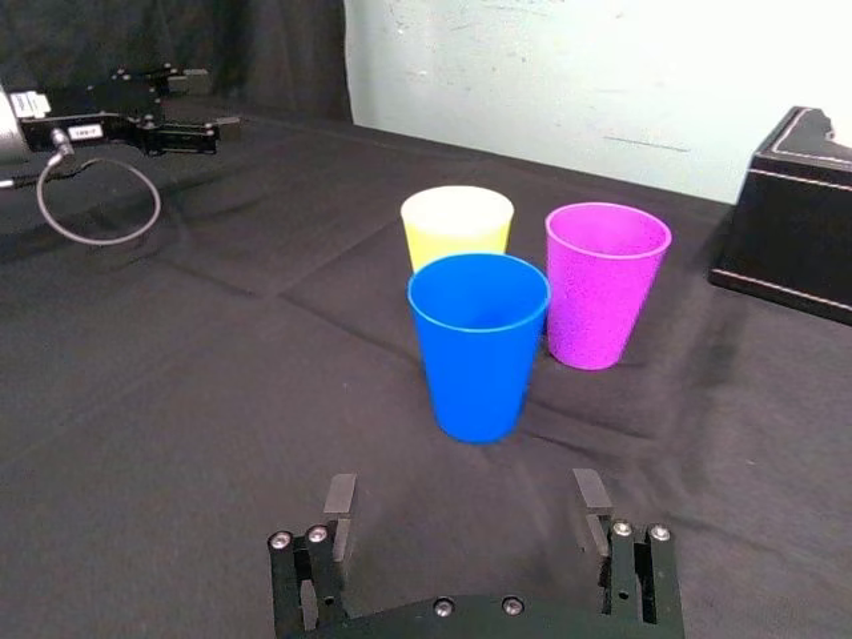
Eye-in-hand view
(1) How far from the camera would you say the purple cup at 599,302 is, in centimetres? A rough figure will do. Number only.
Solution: 27
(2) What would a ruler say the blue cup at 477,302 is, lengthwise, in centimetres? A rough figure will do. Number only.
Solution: 9
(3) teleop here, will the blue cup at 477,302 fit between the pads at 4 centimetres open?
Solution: no
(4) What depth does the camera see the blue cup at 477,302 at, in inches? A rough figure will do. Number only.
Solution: 11
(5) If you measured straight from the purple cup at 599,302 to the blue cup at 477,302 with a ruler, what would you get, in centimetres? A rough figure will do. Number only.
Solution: 6
